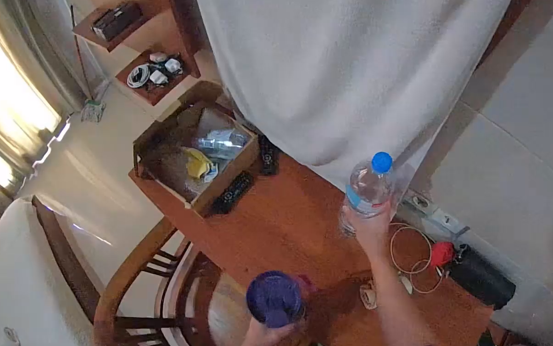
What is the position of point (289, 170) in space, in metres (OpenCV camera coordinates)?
(0.037, -0.007, 0.793)

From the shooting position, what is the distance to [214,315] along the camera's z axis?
0.955 meters

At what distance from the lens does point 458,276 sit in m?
0.568

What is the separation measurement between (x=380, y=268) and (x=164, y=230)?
0.644 metres

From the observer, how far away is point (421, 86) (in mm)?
326

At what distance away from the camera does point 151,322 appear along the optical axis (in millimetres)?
814

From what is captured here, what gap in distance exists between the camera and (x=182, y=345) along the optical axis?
864 millimetres

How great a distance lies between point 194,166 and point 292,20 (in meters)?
0.542

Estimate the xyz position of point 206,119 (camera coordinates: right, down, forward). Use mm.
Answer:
(-214, -162, 828)

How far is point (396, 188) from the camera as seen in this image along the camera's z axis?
0.539 m

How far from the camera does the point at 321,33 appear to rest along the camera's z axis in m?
0.379

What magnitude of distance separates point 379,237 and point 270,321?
285 millimetres

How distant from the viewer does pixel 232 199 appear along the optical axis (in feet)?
2.586

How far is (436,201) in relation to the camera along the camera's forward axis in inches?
22.30

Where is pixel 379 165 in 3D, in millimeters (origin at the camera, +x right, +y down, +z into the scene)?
(160, -14, 423)
